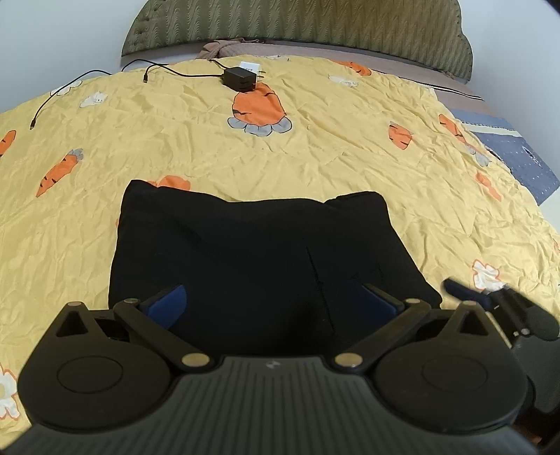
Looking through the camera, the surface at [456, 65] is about 121.8 centimetres away.
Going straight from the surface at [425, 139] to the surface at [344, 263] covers 39.6 centimetres.
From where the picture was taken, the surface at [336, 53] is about 96.0 centimetres away.
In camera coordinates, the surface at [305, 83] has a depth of 52.4 centimetres.
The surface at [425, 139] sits 45.1 centimetres from the camera.
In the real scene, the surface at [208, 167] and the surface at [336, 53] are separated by 100.6 centimetres, point to point.
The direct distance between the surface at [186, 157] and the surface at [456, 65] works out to 193.3 centimetres.
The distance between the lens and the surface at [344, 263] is 22.5 centimetres.
